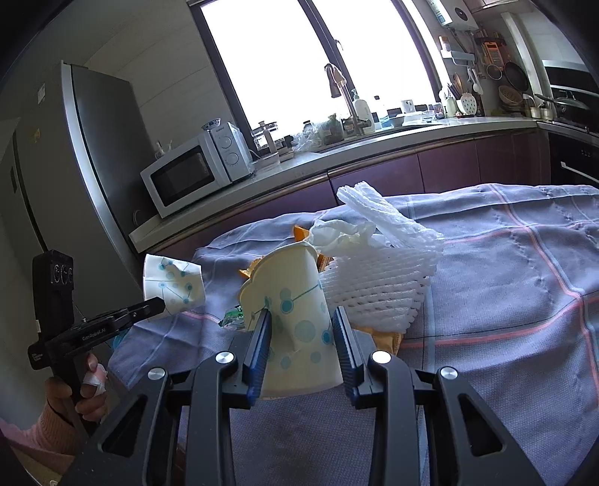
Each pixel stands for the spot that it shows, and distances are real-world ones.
Prompt: How far does pixel (112, 333) sit from pixel (153, 280)?
Response: The direct distance between pixel (153, 280) and pixel (112, 333) works out to 76 millimetres.

Prompt: Judging from the image, how far is pixel (278, 107) from pixel (194, 430)?
Response: The vector from pixel (278, 107) to pixel (194, 430) has a length of 1433 millimetres.

Prompt: How far does pixel (278, 107) lie from the point of view of this shot?
Response: The estimated depth of pixel (278, 107) from the camera is 1127 millimetres.

Prompt: Tell which is farther away: pixel (153, 280) or pixel (180, 105).
Response: Seen from the camera, of pixel (153, 280) and pixel (180, 105) the further one is pixel (180, 105).

Prompt: Relative to the camera, is pixel (353, 181) nearer than pixel (194, 430)? Yes or no?
Response: No.

